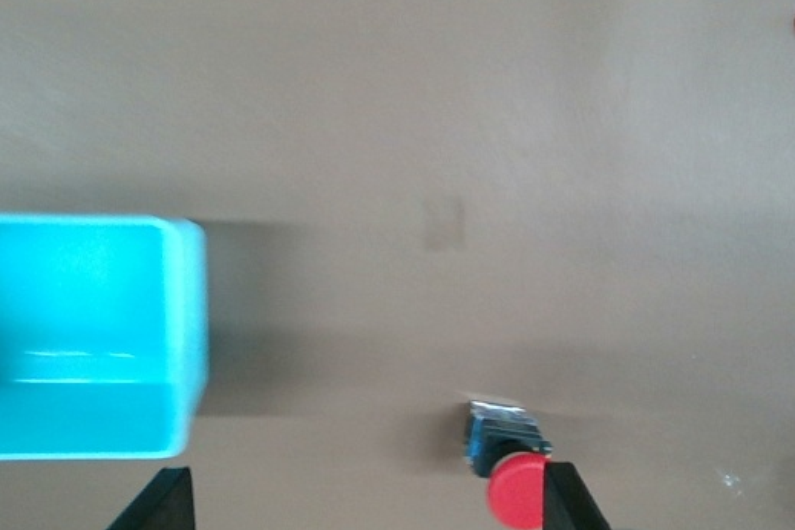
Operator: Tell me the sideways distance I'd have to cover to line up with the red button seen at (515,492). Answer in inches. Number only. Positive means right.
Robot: 2.4
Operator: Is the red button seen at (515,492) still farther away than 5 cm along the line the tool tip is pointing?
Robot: Yes
